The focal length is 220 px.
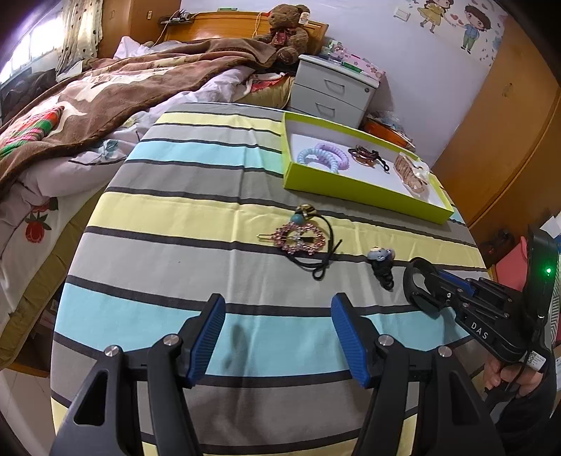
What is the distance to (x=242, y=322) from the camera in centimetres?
14.0

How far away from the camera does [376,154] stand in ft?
1.025

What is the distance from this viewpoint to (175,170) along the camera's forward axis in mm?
208

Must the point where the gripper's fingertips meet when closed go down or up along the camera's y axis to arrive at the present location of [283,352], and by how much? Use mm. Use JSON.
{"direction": "down", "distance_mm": 41}

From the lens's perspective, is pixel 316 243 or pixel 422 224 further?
pixel 422 224

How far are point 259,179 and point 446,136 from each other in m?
1.545

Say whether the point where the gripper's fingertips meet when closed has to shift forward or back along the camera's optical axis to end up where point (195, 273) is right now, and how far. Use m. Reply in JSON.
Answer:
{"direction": "forward", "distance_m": 0.022}

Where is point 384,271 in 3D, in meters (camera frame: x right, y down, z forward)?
(0.099, 0.028, 0.181)

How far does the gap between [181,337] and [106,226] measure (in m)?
0.150

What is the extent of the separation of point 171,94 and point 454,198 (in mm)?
1250

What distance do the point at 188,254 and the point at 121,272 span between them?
0.059 m

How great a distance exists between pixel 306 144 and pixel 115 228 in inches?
10.55

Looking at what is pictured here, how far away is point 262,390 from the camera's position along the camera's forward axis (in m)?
0.116

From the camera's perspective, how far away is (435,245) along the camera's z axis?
243 mm

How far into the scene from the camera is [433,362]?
0.190ft

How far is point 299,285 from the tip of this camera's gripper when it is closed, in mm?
41

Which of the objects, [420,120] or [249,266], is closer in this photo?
[249,266]

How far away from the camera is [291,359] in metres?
0.132

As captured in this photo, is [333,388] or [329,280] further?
[329,280]

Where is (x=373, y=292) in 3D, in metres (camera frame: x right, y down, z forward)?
(0.088, 0.046, 0.178)

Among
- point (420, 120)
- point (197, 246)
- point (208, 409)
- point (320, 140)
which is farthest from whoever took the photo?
point (420, 120)

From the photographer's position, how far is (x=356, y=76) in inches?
28.43

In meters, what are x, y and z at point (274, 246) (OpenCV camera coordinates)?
(-0.003, 0.005, 0.182)

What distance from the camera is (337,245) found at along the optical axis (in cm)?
18.6

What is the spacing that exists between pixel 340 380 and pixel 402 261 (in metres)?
0.146

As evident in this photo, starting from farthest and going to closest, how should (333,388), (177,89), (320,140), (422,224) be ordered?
(177,89) → (320,140) → (422,224) → (333,388)

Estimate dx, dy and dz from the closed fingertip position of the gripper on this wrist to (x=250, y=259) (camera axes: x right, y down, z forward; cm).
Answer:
(-2.1, -2.0, 3.9)
